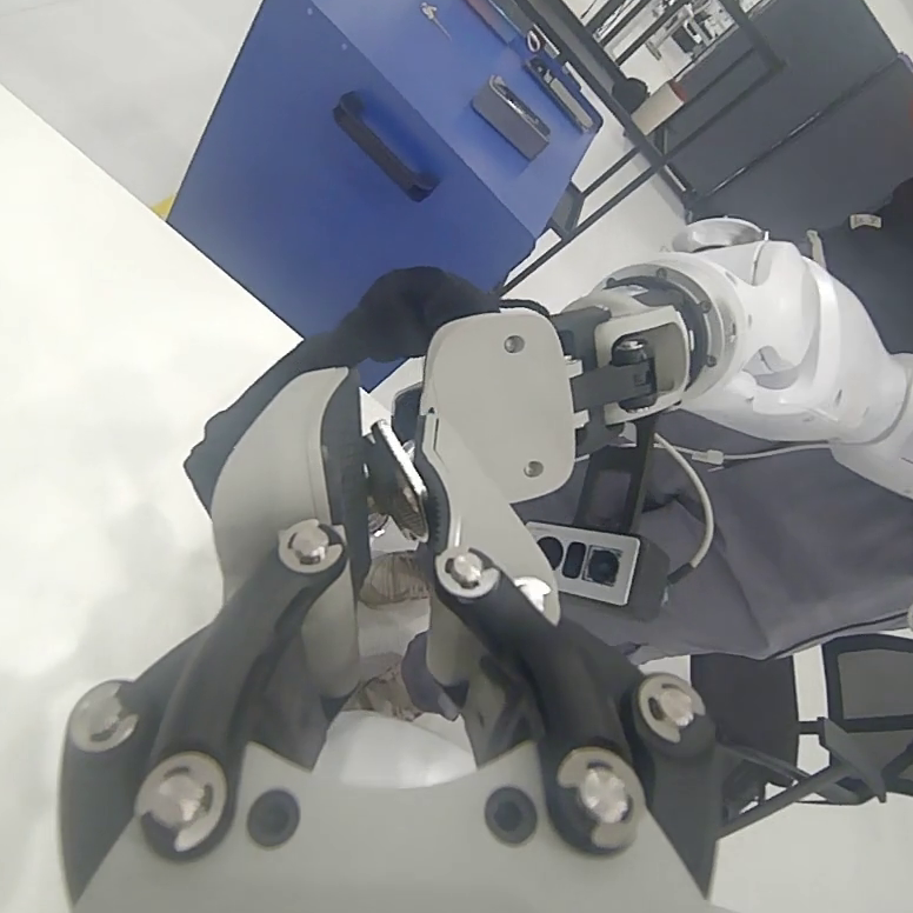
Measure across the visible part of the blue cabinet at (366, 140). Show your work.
True span ~ 41.6 cm
Endpoints: (231, 69), (542, 232)
Span in the image = sqrt((542 - 231)**2 + (232 - 69)**2) = 351 px
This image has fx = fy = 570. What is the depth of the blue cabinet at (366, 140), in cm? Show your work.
Depth = focal length * true span / span in the image = 570 * 41.6 / 351 = 67.6 cm
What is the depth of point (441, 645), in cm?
9.2
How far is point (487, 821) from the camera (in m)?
0.060
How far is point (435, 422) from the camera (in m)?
0.131
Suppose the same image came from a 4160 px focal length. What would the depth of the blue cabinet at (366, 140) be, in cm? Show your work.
Depth = focal length * true span / span in the image = 4160 * 41.6 / 351 = 493.0 cm
